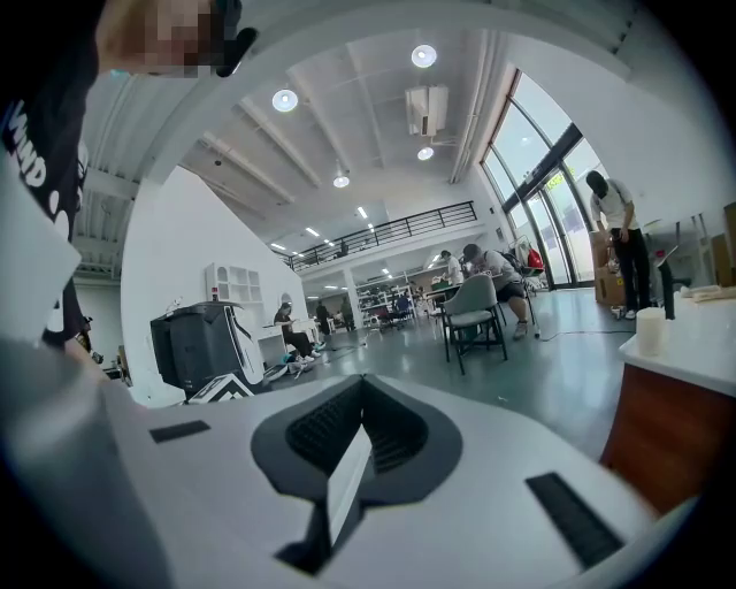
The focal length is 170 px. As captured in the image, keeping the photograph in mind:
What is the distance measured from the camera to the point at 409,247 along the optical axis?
19.202ft

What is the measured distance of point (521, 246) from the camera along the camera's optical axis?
3.35 metres

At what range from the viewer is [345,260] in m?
6.32

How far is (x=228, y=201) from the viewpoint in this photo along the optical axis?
538.6cm

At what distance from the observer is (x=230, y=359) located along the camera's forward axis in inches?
46.31

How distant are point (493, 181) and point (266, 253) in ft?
22.20

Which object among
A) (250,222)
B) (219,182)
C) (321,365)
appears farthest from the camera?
(250,222)

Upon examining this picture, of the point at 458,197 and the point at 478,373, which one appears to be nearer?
the point at 478,373

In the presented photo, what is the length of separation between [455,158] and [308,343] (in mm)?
7295

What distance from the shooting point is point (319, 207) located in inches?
269.65

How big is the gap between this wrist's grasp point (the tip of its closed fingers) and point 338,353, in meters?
3.24

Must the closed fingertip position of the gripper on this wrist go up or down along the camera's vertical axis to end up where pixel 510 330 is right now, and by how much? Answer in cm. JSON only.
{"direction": "down", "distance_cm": 47.4}

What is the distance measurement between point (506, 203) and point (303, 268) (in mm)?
7525

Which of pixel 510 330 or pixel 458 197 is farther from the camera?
pixel 458 197

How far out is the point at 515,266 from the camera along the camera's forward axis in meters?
1.73

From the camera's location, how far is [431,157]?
205.93 inches

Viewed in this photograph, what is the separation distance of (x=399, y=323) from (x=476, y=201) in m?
5.03

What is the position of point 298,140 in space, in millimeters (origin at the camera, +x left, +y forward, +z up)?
(2201, 4415, 4885)

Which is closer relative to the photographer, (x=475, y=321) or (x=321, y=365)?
(x=475, y=321)

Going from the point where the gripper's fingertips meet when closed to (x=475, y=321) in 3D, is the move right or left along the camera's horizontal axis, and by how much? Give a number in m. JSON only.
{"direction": "right", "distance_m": 0.947}

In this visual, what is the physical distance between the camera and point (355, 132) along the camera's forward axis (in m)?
4.43

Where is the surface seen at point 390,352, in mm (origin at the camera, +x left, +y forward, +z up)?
(-369, 2508, -938)

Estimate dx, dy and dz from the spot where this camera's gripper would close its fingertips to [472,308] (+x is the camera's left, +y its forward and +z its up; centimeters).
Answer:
(-85.7, 115.1, -9.6)

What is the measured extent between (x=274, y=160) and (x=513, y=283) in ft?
23.96

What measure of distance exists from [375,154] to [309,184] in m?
2.98

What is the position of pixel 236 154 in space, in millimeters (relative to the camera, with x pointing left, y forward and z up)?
(4078, 3848, 4276)

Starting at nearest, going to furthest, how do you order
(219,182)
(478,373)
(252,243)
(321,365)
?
(478,373) → (321,365) → (252,243) → (219,182)
